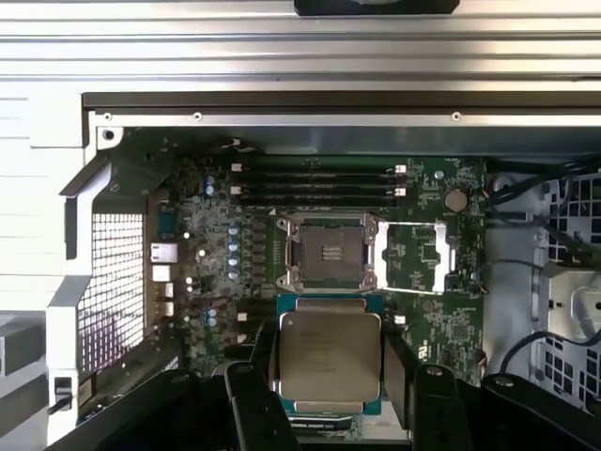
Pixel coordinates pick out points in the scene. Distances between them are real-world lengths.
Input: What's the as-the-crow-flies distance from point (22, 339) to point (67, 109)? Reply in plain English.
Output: The vector from point (22, 339) to point (67, 109) has a length of 275 mm.
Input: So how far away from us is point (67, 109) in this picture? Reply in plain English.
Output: The estimated depth of point (67, 109) from the camera is 201 mm.
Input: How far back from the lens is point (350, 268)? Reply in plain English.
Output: Point (350, 268) appears at a camera distance of 346 mm.
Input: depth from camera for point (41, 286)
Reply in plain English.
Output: The camera's distance to point (41, 286) comes out to 383 mm.
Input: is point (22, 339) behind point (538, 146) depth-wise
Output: yep
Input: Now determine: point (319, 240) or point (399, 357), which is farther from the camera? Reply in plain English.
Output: Measured from the camera, the farther of point (319, 240) and point (399, 357) is point (319, 240).
